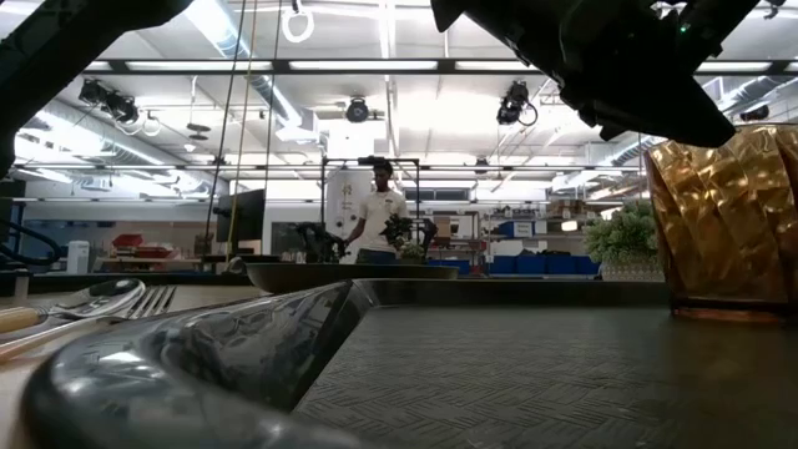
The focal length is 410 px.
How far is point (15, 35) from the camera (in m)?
0.348
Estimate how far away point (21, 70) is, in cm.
34.6
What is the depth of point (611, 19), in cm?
19.0
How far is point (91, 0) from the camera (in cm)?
33.7
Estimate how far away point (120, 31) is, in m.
0.373
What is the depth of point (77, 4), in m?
0.342
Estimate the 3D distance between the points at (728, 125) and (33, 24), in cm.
52.8
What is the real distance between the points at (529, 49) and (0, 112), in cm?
45.4
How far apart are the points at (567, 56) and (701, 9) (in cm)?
36.7
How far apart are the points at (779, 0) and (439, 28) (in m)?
0.386
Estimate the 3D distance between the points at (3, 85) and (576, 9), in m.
0.449
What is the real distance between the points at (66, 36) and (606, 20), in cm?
41.8
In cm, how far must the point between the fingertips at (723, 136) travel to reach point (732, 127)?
1.3
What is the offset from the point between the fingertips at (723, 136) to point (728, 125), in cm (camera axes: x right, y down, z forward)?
-0.7, -0.4, -1.2
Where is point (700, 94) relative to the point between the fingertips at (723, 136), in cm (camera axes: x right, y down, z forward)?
-2.3, -2.2, -1.2
